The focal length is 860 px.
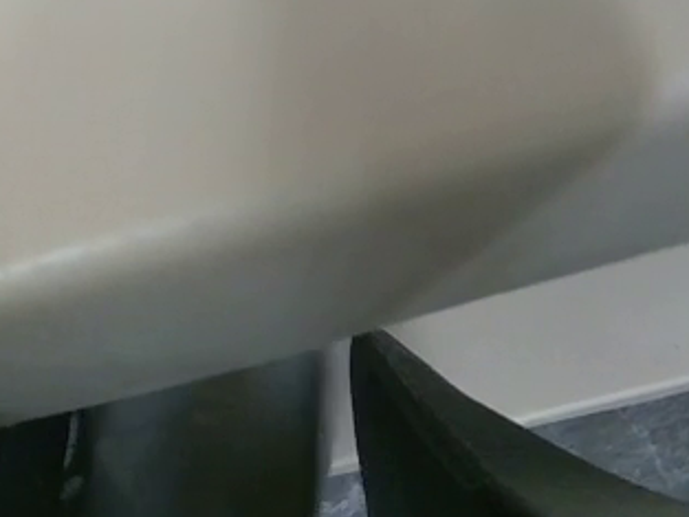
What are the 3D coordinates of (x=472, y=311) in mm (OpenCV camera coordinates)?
(34, 14, 243)

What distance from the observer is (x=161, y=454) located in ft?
0.487

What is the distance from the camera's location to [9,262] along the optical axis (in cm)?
6.2

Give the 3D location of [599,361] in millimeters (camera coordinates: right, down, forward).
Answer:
(65, 27, 235)

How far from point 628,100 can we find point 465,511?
4.4 cm

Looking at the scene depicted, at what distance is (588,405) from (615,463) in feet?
0.102

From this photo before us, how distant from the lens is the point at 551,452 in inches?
3.83

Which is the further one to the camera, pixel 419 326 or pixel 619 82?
pixel 419 326

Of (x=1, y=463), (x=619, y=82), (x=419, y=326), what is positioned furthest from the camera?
(x=419, y=326)

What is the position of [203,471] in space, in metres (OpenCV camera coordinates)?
(-0.025, 0.038, 0.151)

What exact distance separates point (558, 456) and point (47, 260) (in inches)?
2.34

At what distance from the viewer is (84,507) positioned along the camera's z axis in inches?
5.72

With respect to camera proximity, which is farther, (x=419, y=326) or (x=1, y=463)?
(x=419, y=326)

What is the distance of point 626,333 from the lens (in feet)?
0.774

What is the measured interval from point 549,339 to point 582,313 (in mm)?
11

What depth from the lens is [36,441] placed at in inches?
4.59

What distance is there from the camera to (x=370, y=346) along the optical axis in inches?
5.43

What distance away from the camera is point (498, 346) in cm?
23.9

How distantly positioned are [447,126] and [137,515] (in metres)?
0.108

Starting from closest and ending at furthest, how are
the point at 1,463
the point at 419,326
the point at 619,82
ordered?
the point at 619,82, the point at 1,463, the point at 419,326

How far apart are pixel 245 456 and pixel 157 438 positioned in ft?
0.053

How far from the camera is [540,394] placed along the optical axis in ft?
0.772
